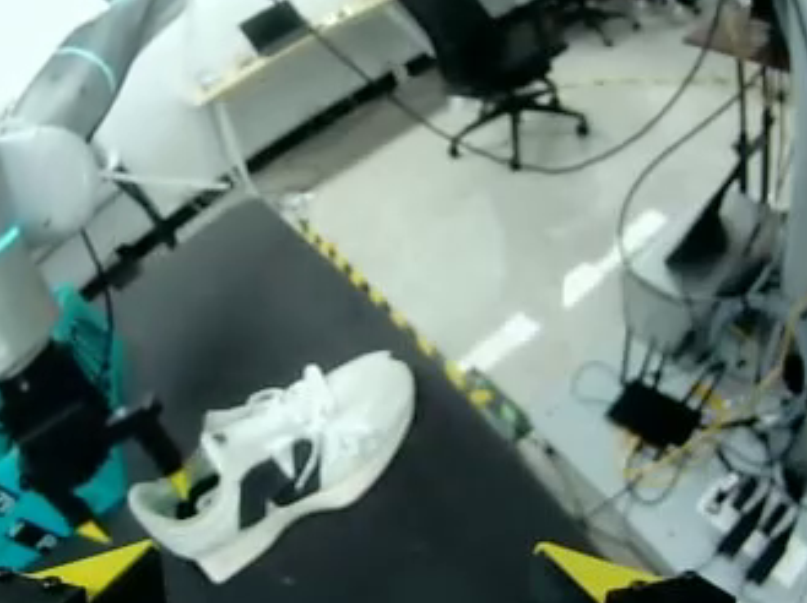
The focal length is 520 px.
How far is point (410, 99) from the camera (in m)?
3.078
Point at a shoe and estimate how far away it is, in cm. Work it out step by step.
Location: (295, 452)
Edge pixels: (248, 403), (313, 510)
Apparent span = √((313 − 248)² + (510 − 403)²) = 125 px
Real span ≈ 11.6 cm
Depth = focal length × real span / apparent span = 520 × 11.6 / 125 = 48.3 cm
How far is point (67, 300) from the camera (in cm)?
78.0
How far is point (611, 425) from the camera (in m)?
1.064
